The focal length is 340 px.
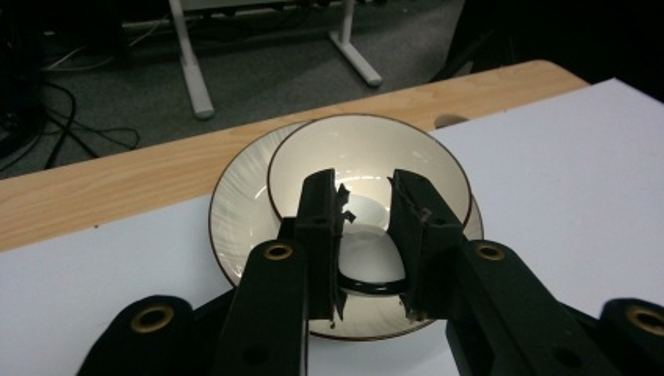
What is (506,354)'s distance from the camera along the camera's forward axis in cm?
5.3

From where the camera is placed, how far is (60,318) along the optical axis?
0.649 ft

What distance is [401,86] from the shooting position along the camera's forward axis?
1557mm

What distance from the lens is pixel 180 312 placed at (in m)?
0.061

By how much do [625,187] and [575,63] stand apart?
87.8cm

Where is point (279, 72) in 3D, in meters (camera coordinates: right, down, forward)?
(-0.243, -0.533, 1.568)

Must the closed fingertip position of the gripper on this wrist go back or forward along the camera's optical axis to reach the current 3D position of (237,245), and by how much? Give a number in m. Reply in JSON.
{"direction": "forward", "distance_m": 0.104}

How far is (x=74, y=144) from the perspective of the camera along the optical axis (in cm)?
117.7

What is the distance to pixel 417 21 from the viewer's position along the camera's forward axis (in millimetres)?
2053

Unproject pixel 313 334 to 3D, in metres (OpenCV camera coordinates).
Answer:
(-0.009, 0.075, 0.174)

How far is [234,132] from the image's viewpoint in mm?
346

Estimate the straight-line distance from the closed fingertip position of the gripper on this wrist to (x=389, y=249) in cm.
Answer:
2.2

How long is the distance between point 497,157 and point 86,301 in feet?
1.117

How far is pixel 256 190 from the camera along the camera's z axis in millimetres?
249

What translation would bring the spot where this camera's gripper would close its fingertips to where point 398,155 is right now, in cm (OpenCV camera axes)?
(3.5, -2.9, 11.7)

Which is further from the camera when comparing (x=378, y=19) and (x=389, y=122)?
(x=378, y=19)

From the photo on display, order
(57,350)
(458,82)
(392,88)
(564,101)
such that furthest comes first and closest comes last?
(392,88) > (458,82) > (564,101) > (57,350)

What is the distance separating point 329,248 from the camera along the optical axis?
0.255 ft

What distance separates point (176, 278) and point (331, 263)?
0.177 meters

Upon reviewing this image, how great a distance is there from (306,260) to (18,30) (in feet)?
6.034

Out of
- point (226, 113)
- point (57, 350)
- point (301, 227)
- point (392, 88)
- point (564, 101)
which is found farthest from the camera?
point (392, 88)

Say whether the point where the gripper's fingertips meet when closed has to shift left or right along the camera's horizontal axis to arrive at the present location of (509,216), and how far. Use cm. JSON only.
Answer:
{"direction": "right", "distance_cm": 13.3}

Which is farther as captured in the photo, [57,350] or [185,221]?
[185,221]

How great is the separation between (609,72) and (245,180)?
1074mm

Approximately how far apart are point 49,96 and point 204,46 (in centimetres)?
68.3

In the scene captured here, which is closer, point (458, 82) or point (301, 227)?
point (301, 227)

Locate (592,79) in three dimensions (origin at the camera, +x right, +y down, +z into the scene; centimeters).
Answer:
(72.9, -30.6, 94.3)
